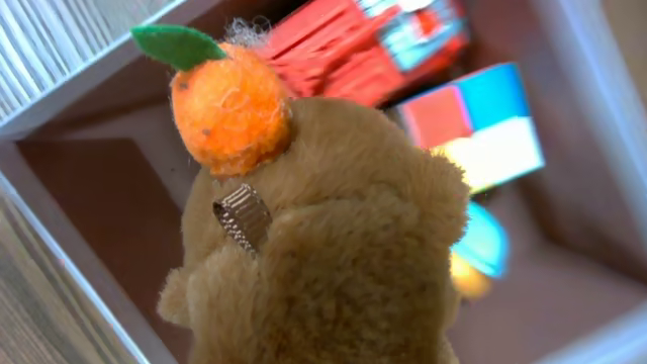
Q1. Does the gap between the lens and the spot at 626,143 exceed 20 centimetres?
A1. No

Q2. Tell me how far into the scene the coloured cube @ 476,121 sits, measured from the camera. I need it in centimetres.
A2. About 14.6 centimetres

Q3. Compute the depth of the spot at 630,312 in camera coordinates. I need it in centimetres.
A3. About 13.4 centimetres

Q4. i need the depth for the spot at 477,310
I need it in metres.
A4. About 0.182 metres

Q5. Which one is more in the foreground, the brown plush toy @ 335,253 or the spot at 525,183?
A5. The brown plush toy @ 335,253

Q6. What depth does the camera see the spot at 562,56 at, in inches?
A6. About 4.5 inches

